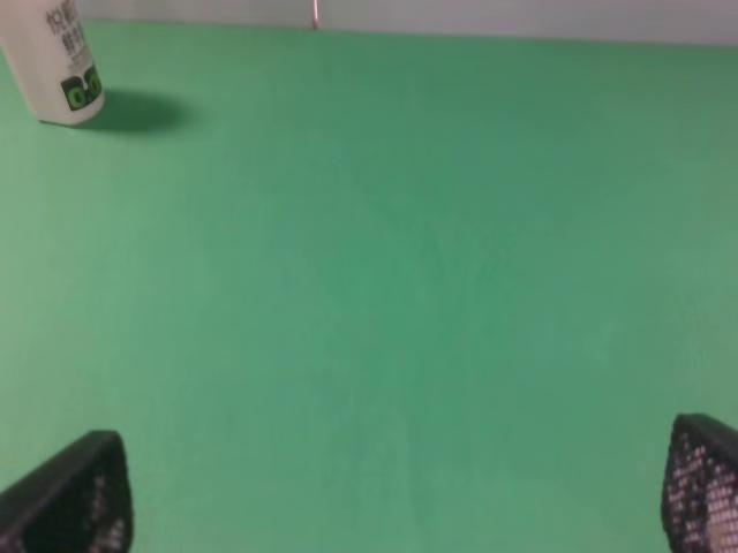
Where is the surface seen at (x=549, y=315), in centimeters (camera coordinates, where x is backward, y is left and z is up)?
(-44.5, -11.2, -2.4)

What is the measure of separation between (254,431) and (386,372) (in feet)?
0.273

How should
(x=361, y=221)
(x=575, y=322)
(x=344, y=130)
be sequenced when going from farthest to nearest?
(x=344, y=130) > (x=361, y=221) > (x=575, y=322)

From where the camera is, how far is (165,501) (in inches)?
14.22

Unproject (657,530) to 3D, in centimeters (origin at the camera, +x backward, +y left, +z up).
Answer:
(-35.8, -14.5, -12.8)

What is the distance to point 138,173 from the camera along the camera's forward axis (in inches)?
20.46

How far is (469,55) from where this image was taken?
63.1 cm

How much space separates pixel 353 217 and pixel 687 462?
0.400 meters

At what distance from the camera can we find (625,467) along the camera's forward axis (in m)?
0.380

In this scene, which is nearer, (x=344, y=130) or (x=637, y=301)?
(x=637, y=301)

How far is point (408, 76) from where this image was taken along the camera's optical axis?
1.993 ft

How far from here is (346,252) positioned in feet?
1.555

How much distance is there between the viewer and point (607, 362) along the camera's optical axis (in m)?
0.423

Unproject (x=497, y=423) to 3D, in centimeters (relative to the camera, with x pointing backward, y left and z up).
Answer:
(-39.4, -7.1, -8.2)

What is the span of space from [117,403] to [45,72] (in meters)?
0.266

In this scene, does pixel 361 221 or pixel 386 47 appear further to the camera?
pixel 386 47

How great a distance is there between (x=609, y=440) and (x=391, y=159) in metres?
0.261

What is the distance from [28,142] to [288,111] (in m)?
0.199

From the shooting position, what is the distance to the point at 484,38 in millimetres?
650

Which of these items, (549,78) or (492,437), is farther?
(549,78)

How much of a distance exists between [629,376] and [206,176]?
32.0 cm

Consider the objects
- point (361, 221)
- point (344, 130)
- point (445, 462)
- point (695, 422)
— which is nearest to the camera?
point (695, 422)

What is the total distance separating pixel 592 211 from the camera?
507 millimetres
